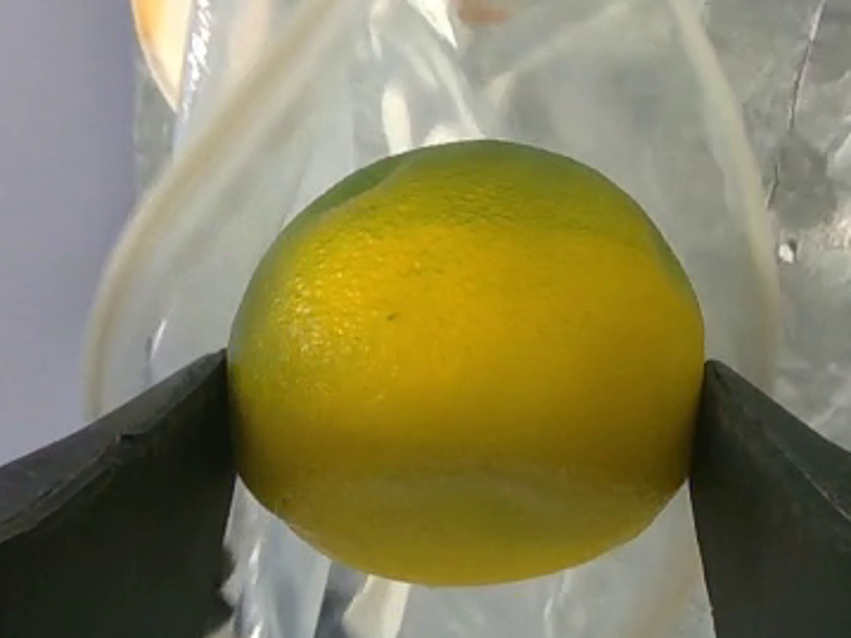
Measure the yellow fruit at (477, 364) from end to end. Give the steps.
Real size ~ 6.7 cm
Edge pixels: (231, 364), (702, 364)
Size in pixels = 702 - 231 = 471 px
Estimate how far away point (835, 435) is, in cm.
23.1
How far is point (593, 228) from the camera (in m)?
0.128
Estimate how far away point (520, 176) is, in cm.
13.1
